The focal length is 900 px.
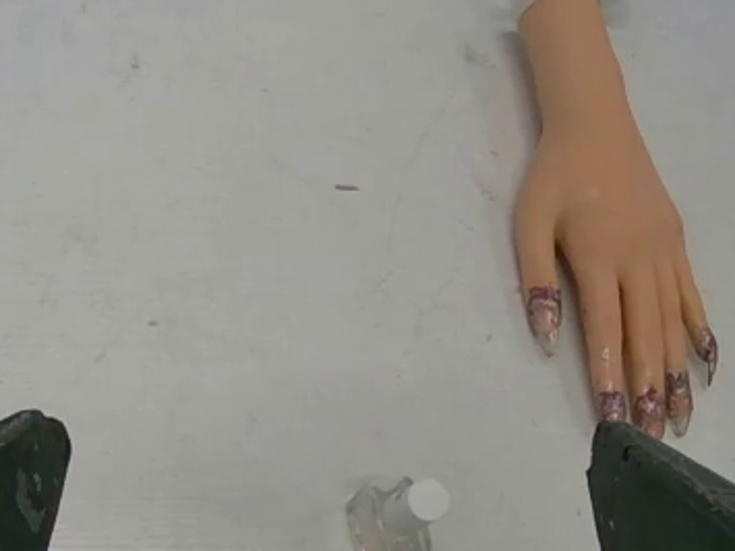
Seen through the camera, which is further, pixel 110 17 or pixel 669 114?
pixel 669 114

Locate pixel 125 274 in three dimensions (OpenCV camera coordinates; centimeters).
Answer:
(-10.9, 0.0, 40.2)

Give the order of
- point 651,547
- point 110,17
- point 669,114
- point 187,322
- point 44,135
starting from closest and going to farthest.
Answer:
1. point 651,547
2. point 187,322
3. point 44,135
4. point 110,17
5. point 669,114

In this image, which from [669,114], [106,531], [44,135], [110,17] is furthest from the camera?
[669,114]

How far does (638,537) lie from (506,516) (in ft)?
0.921

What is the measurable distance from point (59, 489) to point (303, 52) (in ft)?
1.252

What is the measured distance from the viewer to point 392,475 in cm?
38.8

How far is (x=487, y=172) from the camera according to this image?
487 millimetres

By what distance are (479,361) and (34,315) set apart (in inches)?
8.00

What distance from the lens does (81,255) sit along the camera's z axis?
401 millimetres

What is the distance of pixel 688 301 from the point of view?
1.490 ft

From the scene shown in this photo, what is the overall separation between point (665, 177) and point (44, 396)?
35.8 cm

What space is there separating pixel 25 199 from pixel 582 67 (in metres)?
0.287

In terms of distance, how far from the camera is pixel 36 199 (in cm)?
41.0

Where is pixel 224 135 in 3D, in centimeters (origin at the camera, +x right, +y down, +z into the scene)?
(-7.2, -6.9, 45.4)

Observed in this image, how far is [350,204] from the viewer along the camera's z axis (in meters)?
0.454

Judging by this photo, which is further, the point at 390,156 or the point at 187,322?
the point at 390,156

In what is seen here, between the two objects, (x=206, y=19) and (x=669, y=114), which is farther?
(x=669, y=114)

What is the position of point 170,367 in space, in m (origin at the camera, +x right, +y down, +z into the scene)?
(-0.086, 0.040, 0.386)

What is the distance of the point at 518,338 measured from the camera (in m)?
0.440

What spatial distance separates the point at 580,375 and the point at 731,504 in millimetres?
344

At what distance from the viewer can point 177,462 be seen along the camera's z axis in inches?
14.41

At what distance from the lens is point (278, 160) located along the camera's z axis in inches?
17.92
